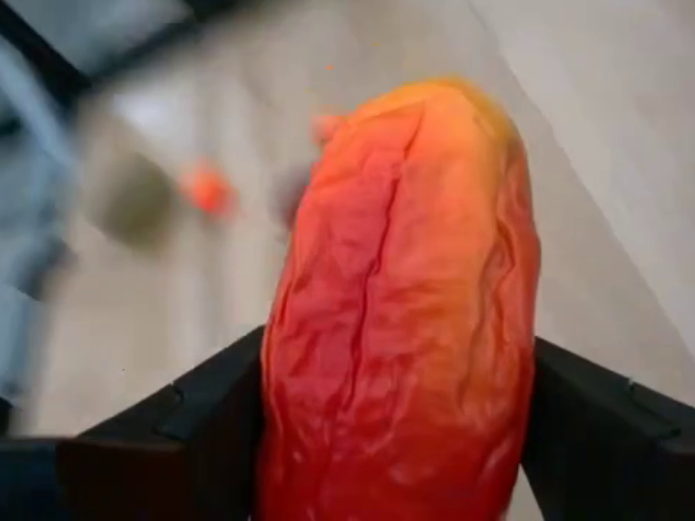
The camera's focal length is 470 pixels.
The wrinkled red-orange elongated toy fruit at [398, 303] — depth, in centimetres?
7.6 centimetres or so.

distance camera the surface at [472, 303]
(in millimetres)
Around 76 millimetres.

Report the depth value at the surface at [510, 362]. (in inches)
Roughly 3.0 inches from the viewpoint.

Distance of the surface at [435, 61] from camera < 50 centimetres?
yep

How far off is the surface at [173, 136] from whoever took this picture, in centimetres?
Estimated at 45.6 centimetres.

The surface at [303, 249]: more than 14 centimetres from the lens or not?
nope

